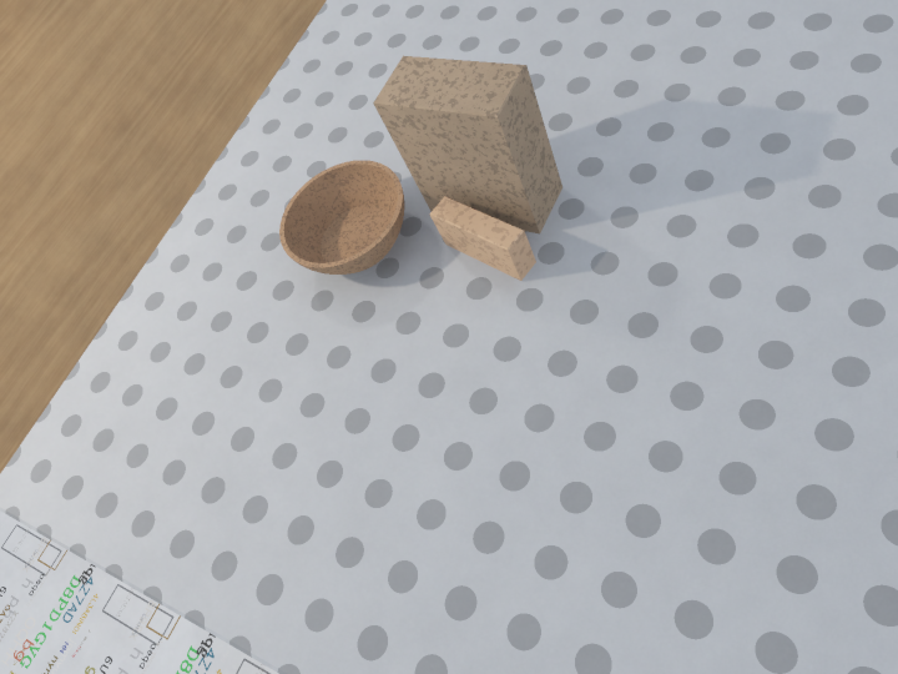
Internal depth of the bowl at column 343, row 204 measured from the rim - 2.6cm
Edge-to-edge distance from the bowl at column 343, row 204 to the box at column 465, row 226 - 2.0cm
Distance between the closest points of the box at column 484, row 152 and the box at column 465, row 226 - 0.6cm
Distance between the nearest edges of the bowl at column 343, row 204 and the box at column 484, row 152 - 0.9cm
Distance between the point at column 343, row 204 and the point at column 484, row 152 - 13.5cm
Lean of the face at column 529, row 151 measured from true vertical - 0 degrees
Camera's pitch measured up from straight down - 36 degrees
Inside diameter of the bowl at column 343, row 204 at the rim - 7.7cm
